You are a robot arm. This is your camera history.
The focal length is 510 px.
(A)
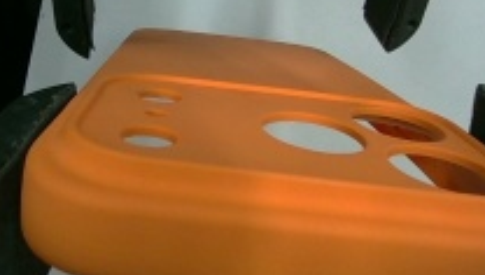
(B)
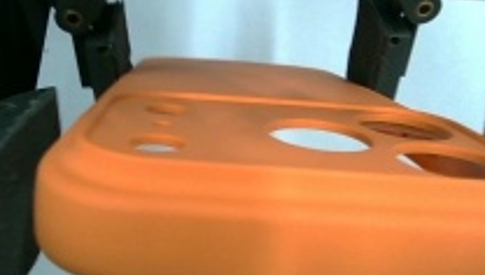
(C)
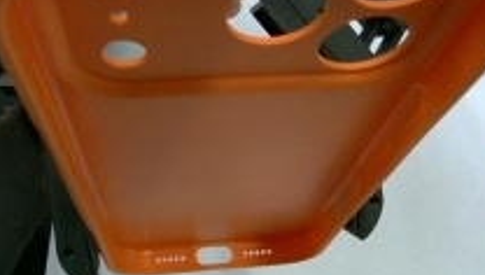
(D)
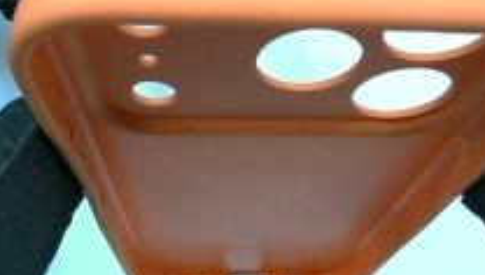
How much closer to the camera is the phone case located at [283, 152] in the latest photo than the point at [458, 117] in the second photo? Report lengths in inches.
7 inches.
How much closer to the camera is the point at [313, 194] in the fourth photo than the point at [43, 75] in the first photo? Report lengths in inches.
5 inches.
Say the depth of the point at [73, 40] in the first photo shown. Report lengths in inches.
5 inches.
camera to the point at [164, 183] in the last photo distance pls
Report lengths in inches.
4 inches.
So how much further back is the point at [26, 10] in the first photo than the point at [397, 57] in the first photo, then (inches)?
3 inches.
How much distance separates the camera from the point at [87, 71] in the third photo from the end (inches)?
6 inches.
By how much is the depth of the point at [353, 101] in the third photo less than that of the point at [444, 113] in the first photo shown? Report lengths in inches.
7 inches.
